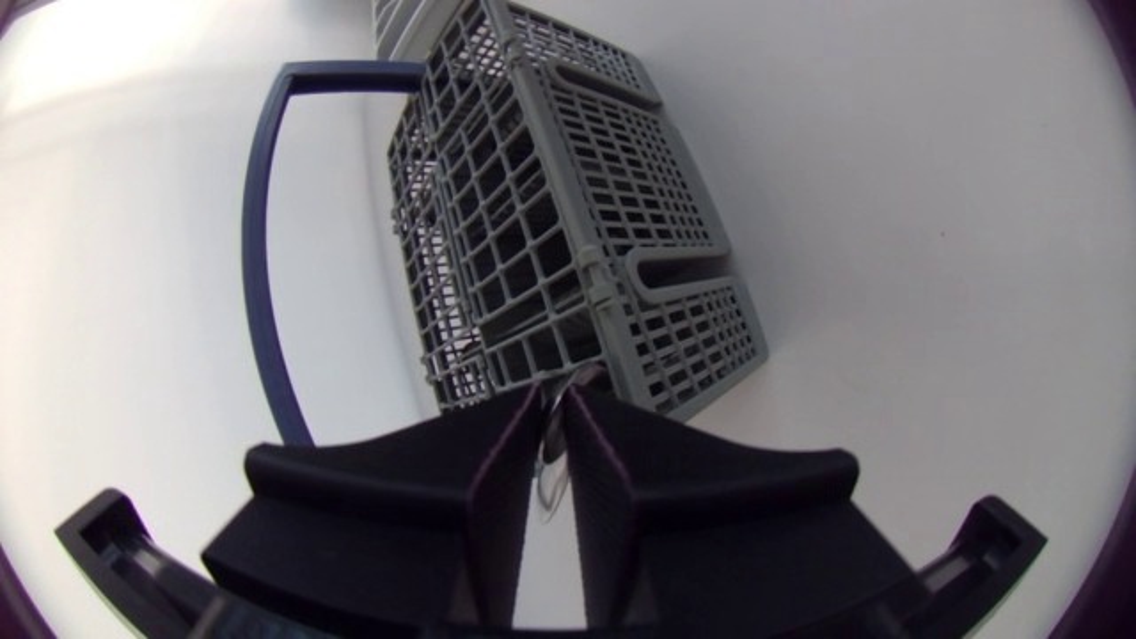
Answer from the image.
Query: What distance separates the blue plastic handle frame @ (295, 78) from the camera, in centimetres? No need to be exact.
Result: 15
